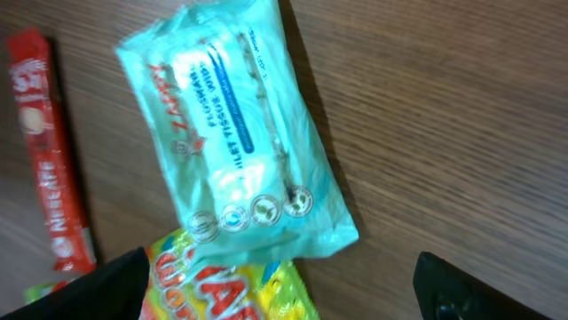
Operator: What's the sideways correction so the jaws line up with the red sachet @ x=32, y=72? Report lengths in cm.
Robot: Left: 15.2 centimeters.
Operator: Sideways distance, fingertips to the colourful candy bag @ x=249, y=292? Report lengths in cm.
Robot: Left: 1.7 centimeters.
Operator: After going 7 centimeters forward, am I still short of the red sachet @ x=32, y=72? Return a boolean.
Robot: True
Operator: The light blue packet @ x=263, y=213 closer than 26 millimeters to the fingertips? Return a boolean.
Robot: False
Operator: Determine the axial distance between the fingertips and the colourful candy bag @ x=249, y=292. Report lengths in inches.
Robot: 1.5 inches.
